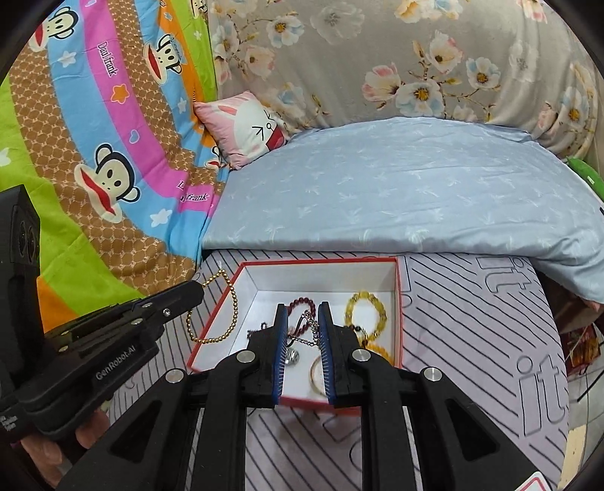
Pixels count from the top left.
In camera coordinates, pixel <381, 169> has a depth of 560 mm.
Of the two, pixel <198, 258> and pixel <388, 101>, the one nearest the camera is pixel <198, 258>.
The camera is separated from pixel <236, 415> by 51 mm.
